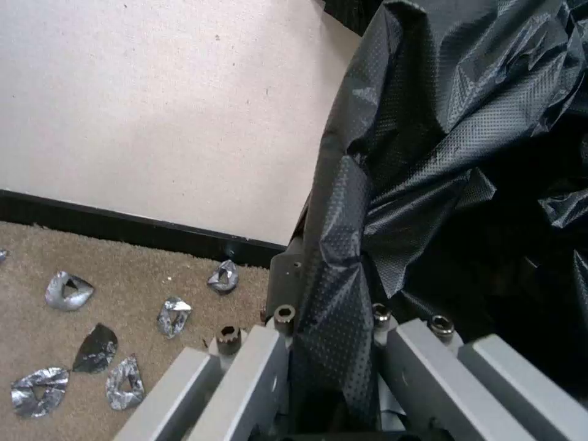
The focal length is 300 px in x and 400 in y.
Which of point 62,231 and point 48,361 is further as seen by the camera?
point 62,231

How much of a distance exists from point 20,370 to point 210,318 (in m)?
0.265

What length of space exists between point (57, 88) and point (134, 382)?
33.5 cm

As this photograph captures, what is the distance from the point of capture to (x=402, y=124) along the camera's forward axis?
5.42 inches

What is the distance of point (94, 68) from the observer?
1.309ft

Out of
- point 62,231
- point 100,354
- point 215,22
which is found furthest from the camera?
point 62,231

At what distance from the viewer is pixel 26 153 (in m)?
0.458

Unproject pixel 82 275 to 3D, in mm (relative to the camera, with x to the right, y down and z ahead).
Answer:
(-364, 68, 511)

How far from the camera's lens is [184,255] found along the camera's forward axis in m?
0.593

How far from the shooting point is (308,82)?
0.434 metres

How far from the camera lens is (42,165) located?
0.472 metres

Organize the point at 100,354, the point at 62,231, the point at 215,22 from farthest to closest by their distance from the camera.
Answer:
the point at 62,231, the point at 100,354, the point at 215,22

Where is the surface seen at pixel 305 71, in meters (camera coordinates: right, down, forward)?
(0.017, -0.163, 0.425)

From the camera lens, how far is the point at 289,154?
0.500m

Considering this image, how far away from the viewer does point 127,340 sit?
0.478 meters

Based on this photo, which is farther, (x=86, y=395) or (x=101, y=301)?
(x=101, y=301)

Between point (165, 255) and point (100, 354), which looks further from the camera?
point (165, 255)

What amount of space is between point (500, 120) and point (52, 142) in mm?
564

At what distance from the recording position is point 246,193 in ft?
1.765

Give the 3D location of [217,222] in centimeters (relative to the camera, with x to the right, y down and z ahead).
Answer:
(-14.5, -0.2, 56.9)

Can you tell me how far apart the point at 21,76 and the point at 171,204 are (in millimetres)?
237

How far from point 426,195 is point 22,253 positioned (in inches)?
24.93

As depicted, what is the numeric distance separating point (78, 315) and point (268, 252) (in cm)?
33.2
